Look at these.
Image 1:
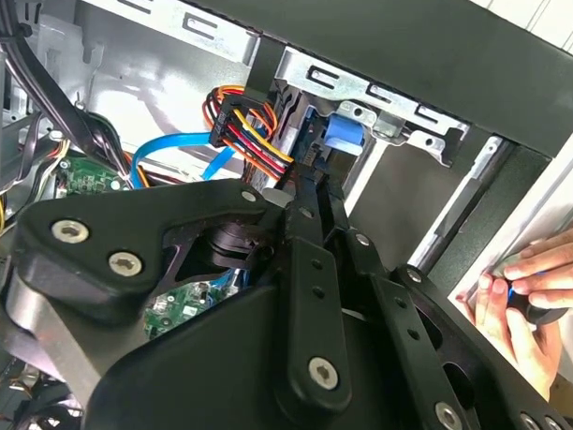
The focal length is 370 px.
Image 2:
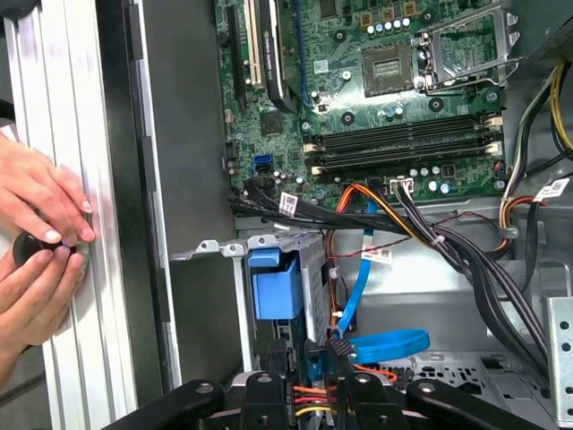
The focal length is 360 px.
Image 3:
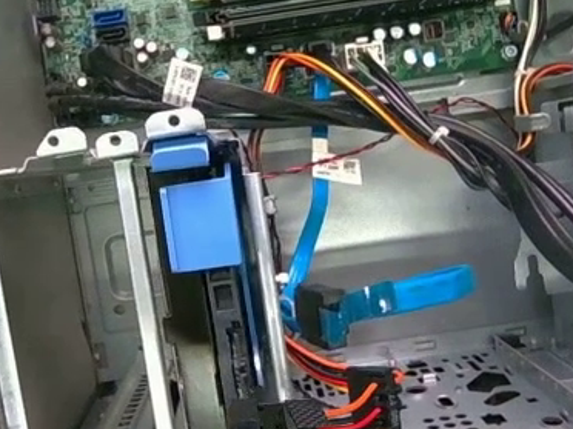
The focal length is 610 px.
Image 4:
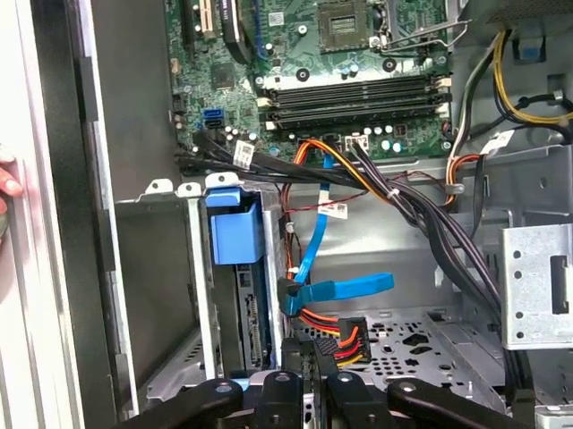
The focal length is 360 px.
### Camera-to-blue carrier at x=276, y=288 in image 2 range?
19.8 cm

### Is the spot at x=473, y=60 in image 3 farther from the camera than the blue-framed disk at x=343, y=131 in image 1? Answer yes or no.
yes

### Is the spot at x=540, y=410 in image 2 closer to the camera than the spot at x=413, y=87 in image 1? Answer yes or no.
no

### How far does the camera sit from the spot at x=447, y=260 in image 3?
34.7 cm

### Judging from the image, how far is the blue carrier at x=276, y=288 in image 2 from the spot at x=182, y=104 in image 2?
15.4 cm

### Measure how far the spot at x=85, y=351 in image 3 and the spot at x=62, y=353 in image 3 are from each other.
3.8 cm

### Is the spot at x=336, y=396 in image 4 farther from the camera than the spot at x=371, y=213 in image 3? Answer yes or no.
no

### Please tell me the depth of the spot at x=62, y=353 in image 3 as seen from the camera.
27.0 cm

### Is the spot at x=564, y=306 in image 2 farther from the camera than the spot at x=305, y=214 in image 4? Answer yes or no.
no

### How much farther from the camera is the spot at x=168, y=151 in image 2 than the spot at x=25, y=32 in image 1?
7.4 cm

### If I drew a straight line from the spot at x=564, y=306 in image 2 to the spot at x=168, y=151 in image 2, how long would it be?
23.2 cm

